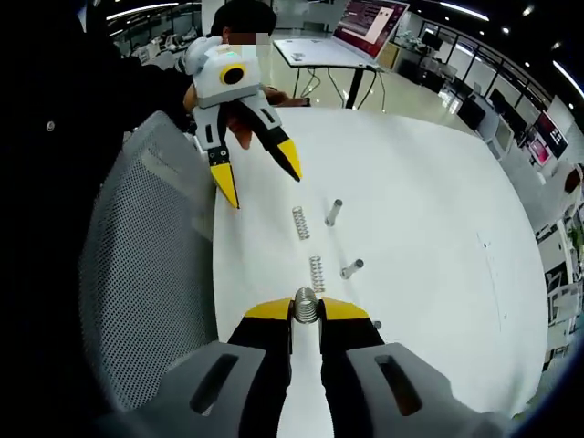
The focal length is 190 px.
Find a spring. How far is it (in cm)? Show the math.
Location: (297, 212)
Edges: (296, 207), (305, 239)
Apparent size = sqrt((305 - 296)^2 + (239 - 207)^2) = 33 px
Physical size ≈ 5.4 cm
Depth = focal length * physical size / apparent size = 190 * 5.4 / 33 = 31.1 cm
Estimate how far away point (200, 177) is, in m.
0.315
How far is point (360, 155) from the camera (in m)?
0.401
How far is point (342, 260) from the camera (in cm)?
28.0
